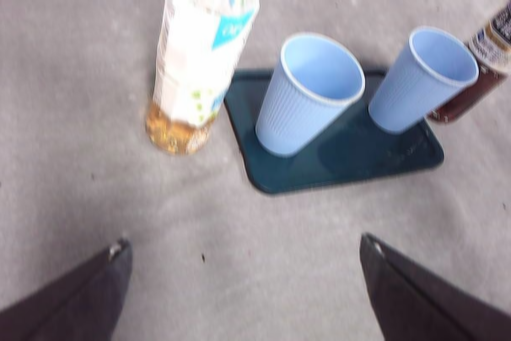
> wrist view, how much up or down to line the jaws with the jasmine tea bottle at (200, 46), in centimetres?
5.0 centimeters up.
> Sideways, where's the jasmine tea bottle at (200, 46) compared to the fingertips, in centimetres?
3.3 centimeters left.
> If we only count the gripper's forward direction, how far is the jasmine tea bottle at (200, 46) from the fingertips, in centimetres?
16.2 centimeters.
